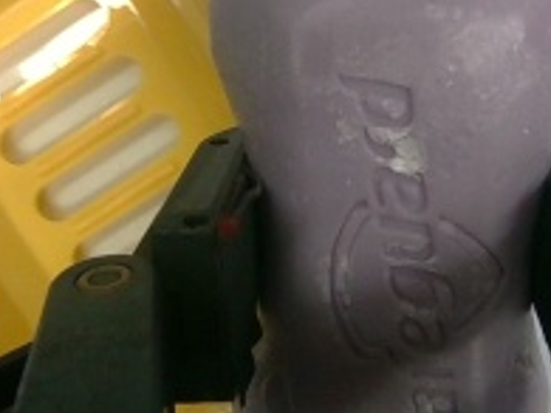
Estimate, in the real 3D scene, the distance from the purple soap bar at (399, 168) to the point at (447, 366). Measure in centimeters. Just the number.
2.8
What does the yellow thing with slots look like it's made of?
It looks like plastic.
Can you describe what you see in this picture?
A purple bar with raised or engraved lettering is close to the camera between my dark gripper fingers, with a slotted yellow object behind it on the left.
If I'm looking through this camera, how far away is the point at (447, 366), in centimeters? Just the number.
8.4
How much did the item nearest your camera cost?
I can't tell its price from the photo.
